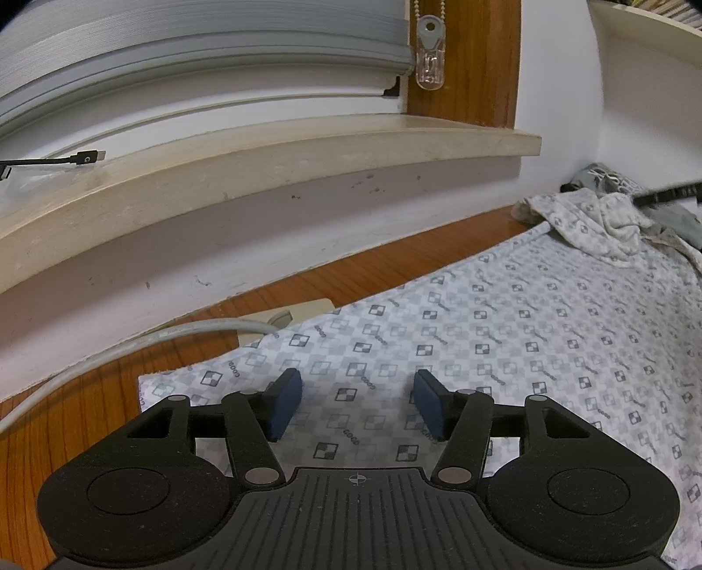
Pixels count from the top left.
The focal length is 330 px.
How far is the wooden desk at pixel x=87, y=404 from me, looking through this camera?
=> About 14.2 centimetres
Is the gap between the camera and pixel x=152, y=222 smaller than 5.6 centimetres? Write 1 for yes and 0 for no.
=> 0
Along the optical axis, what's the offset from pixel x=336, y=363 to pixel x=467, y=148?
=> About 8.7 centimetres
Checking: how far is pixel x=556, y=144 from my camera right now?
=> About 46.1 centimetres
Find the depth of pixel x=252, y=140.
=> About 17.3 centimetres
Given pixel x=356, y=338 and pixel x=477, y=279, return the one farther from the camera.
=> Pixel x=477, y=279
